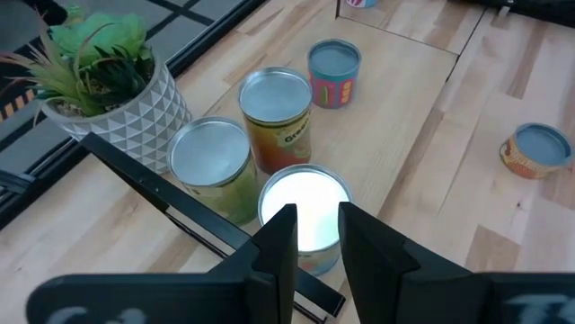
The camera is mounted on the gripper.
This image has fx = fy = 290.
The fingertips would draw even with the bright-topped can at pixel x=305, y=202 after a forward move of 10 centimetres.
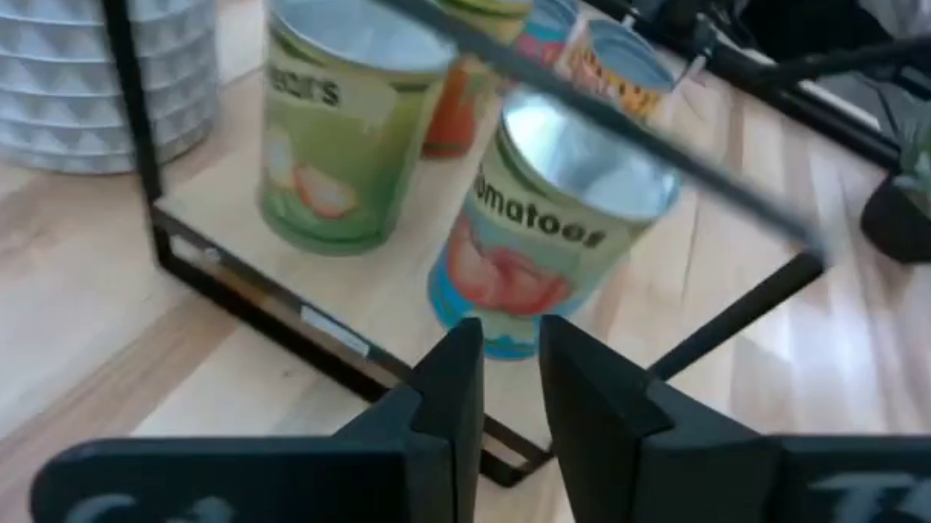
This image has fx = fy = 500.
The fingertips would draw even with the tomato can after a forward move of 6 centimetres.
